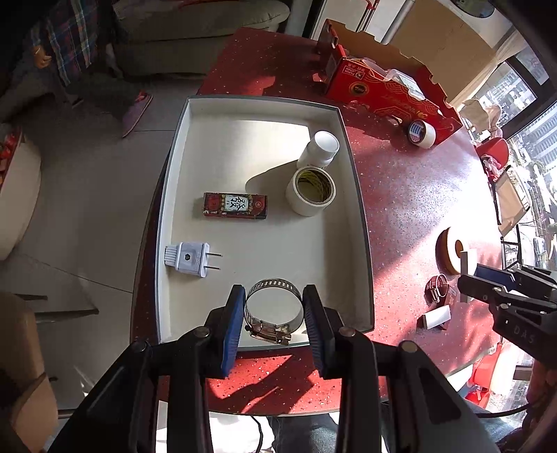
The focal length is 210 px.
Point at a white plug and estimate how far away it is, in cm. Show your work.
Location: (186, 257)
Opposite edges: (189, 274), (195, 242)
Apparent size = sqrt((195 - 189)**2 + (274 - 242)**2) = 33 px
Physical size ~ 3.0 cm
Distance from the camera = focal length * physical size / apparent size = 210 * 3.0 / 33 = 19.1 cm
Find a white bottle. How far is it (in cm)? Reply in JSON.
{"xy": [322, 148], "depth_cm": 19.5}
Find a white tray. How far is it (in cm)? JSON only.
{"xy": [233, 144], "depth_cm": 24.6}
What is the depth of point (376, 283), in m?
0.24
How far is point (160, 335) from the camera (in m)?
0.15
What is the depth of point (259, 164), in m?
0.24
